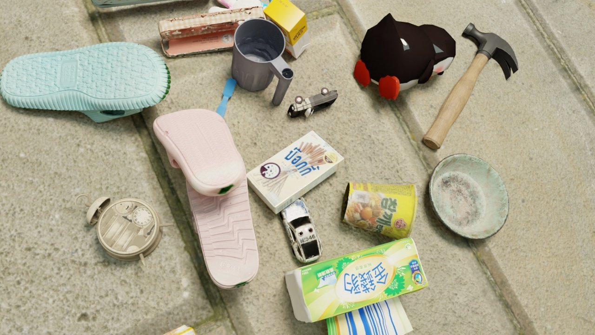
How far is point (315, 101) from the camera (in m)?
0.747
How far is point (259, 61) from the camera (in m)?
0.691
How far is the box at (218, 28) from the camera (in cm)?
74.3
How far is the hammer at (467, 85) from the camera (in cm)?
85.6
